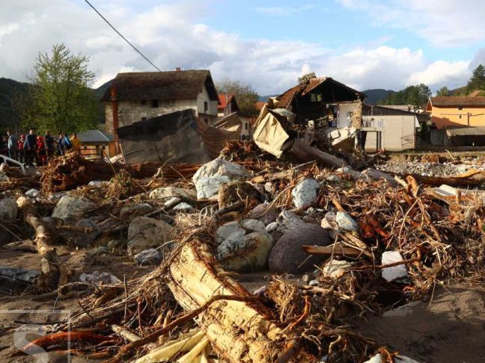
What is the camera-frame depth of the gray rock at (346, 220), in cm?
492.2
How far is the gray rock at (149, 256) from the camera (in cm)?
517.6
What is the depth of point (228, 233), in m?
5.123
